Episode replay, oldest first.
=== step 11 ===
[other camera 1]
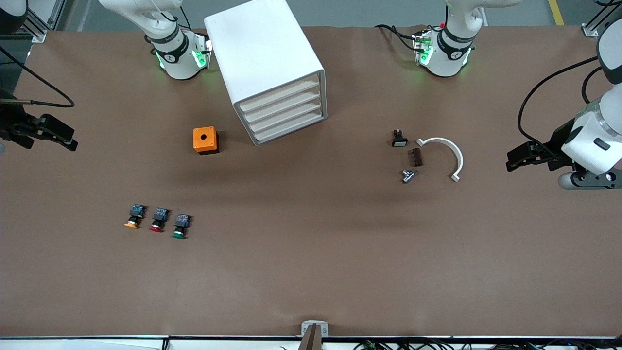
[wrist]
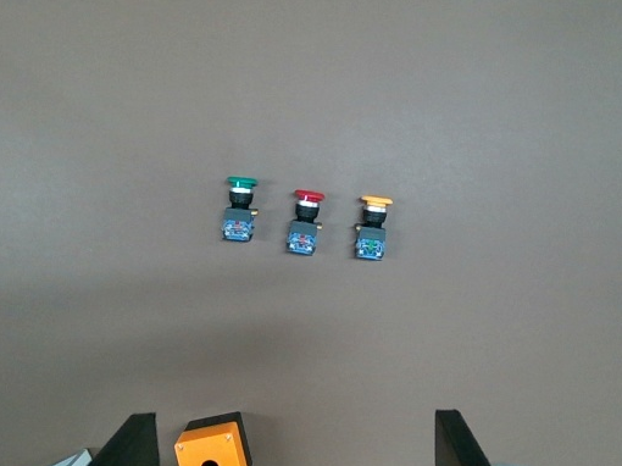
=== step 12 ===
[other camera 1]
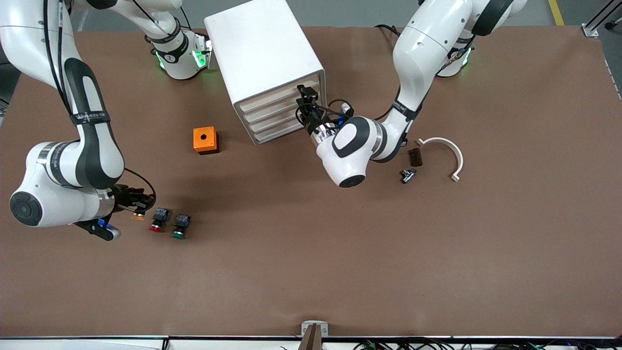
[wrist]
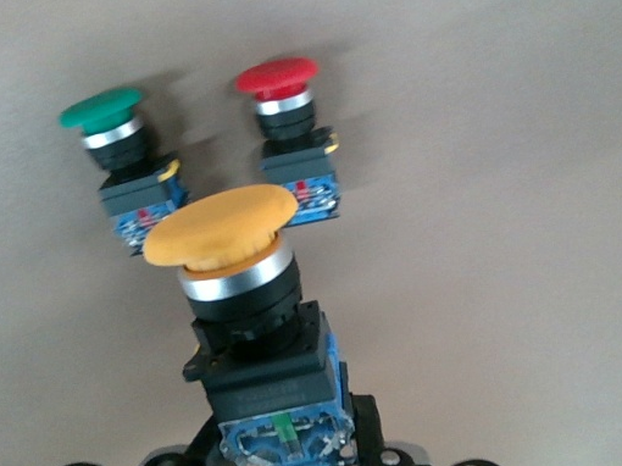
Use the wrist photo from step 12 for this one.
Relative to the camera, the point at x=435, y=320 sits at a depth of 12.3 inches.
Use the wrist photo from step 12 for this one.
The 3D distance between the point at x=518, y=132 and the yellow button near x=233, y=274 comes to 8.1 inches.
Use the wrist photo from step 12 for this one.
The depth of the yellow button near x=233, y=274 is 4.4 inches.
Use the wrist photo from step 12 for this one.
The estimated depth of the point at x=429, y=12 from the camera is 9.0 inches.
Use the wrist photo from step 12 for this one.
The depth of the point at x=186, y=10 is 8.9 inches.
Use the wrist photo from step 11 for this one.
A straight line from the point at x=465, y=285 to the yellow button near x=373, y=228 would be 5.8 inches long.
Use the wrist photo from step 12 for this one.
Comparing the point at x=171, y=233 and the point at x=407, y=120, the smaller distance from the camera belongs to the point at x=171, y=233.
